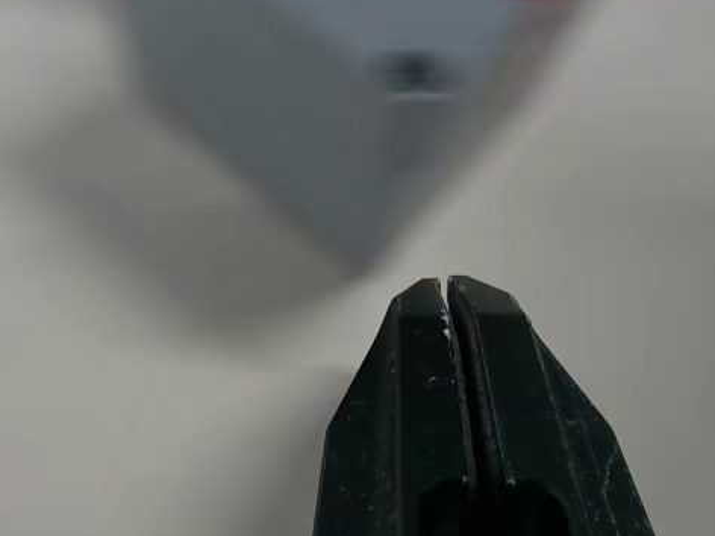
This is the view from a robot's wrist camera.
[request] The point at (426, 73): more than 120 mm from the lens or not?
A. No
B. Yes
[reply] A.
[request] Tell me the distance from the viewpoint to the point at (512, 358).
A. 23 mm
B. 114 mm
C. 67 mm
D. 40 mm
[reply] C.
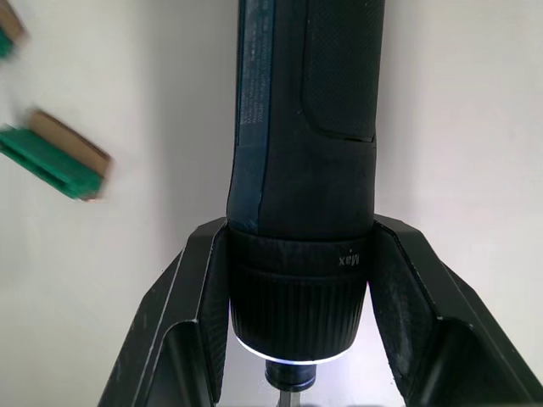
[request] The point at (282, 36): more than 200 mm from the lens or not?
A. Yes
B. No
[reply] B.
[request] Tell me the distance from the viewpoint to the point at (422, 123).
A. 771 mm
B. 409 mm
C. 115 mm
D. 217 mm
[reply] C.
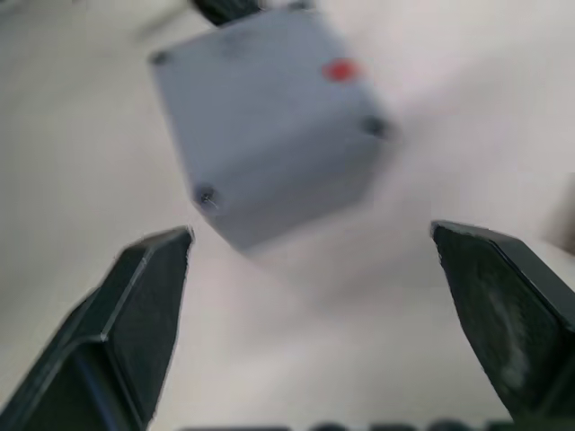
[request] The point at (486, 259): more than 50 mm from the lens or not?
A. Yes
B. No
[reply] A.
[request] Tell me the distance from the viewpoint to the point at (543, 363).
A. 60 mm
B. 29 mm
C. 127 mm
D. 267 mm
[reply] A.
